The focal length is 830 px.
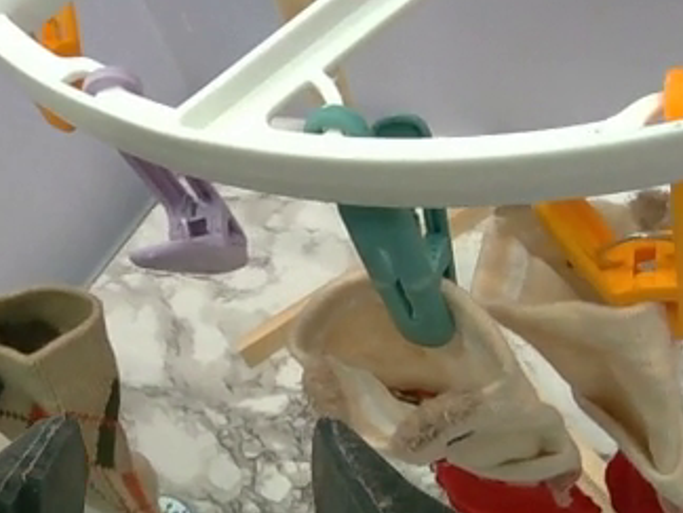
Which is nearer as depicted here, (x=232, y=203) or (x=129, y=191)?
(x=232, y=203)

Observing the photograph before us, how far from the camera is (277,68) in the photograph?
0.169 metres

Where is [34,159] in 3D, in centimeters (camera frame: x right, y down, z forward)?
(-29.0, -9.3, 76.2)

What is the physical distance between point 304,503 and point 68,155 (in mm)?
430

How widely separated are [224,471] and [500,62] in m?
0.386

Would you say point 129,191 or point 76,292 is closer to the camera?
point 76,292

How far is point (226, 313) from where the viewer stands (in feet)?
2.324

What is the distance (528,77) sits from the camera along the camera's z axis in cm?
68.8

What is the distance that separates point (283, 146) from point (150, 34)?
0.765 meters

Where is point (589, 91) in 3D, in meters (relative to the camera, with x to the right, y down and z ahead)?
(0.185, -0.123, 0.671)

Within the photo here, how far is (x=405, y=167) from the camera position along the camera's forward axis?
14.4cm

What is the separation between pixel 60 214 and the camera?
0.798 metres

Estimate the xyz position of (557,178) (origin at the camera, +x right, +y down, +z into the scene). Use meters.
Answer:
(0.035, -0.012, 0.142)

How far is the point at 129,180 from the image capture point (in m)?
0.872

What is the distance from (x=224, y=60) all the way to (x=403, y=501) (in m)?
0.803

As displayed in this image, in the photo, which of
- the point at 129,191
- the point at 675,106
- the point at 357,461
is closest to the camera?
the point at 357,461

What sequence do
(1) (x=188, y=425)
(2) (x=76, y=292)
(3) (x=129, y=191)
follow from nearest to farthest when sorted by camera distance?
(2) (x=76, y=292)
(1) (x=188, y=425)
(3) (x=129, y=191)

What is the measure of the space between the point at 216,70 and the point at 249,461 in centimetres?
44.5

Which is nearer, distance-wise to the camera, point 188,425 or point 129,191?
point 188,425

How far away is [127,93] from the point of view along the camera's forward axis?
16.7 centimetres

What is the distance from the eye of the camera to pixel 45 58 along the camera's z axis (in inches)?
6.88

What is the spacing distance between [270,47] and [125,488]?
196 mm

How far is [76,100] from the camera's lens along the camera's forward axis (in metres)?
0.161
